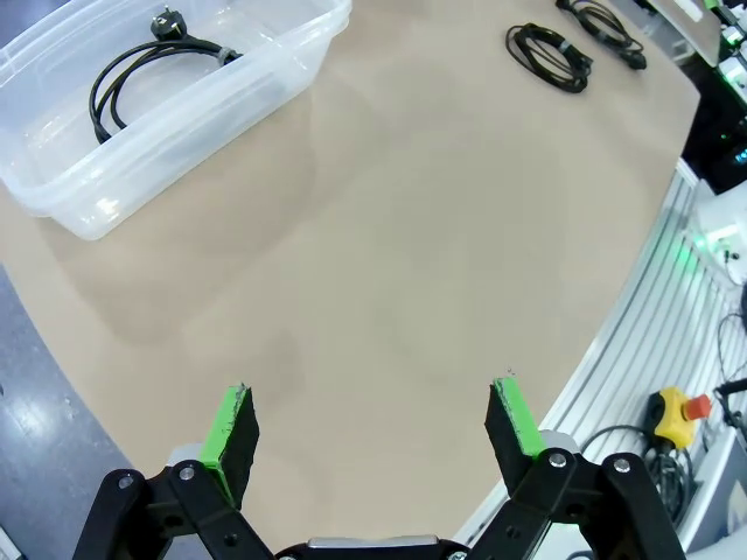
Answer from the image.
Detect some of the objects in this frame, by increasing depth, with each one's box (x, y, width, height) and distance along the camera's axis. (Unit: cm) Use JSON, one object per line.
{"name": "clear plastic bin", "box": [0, 0, 351, 240], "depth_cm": 25.1}
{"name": "coiled black cable", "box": [89, 8, 153, 136], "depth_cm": 35.0}
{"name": "coiled black cable", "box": [580, 425, 116, 102], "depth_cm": 51.8}
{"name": "coiled black cable", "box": [505, 23, 88, 70], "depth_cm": 54.9}
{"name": "coiled black cable", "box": [556, 0, 91, 70], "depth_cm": 66.2}

